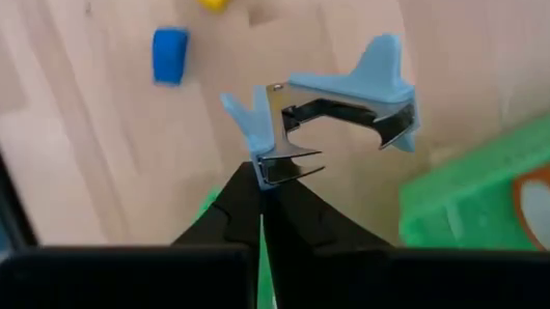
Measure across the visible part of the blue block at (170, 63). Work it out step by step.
Real size ≈ 3.8 cm
Edges: (170, 27), (170, 85)
Apparent size = 85 − 27 = 58 px
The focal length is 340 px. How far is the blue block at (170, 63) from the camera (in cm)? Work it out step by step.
Distance from the camera = focal length × real size ÷ apparent size = 340 × 3.8 ÷ 58 = 22.3 cm
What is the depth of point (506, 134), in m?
0.216
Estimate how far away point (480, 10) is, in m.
0.202
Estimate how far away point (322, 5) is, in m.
0.216
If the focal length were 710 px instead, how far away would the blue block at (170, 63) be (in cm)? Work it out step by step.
Distance from the camera = focal length × real size ÷ apparent size = 710 × 3.8 ÷ 58 = 46.5 cm
